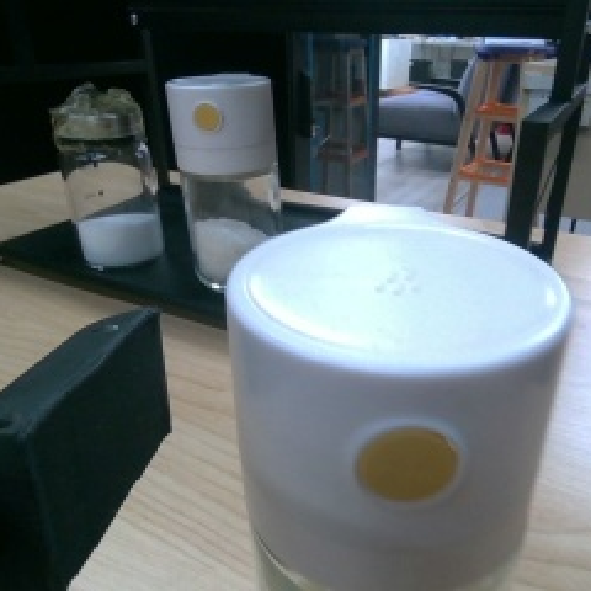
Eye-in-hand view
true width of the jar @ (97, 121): 5.7 centimeters
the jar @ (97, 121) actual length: 12.0 centimeters
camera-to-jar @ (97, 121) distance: 33.7 centimeters
